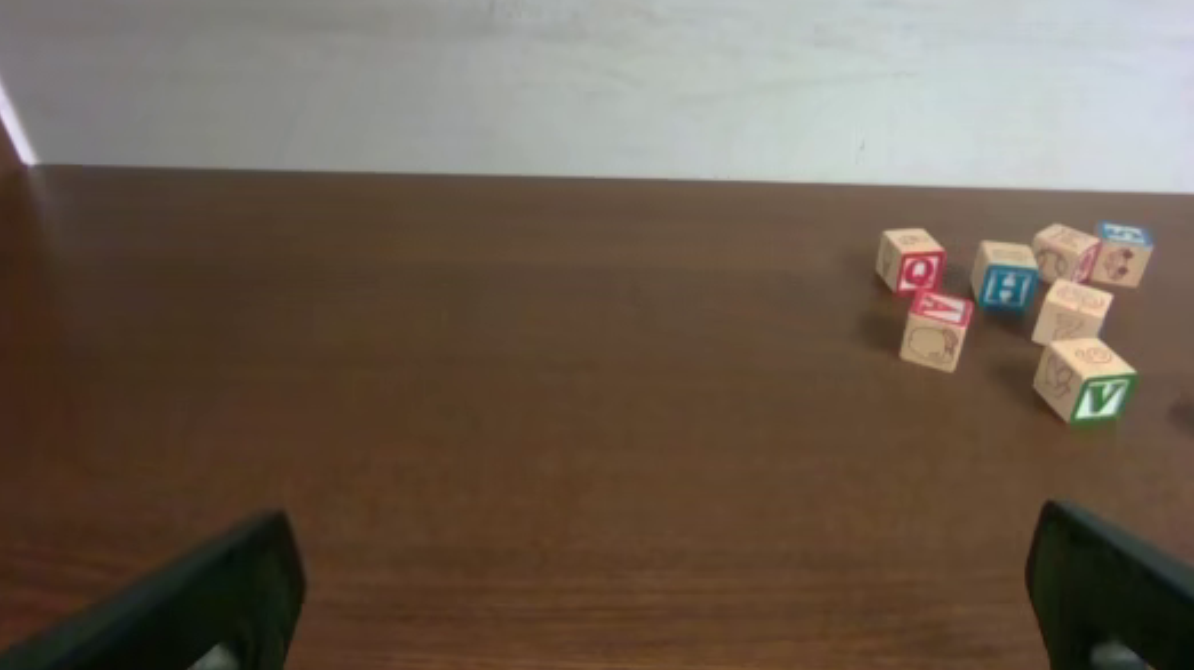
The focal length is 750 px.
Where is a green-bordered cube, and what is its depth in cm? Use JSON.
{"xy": [1087, 378], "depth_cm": 35.4}
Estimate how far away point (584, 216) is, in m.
0.557
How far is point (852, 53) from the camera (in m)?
0.568
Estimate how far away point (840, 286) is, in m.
0.481
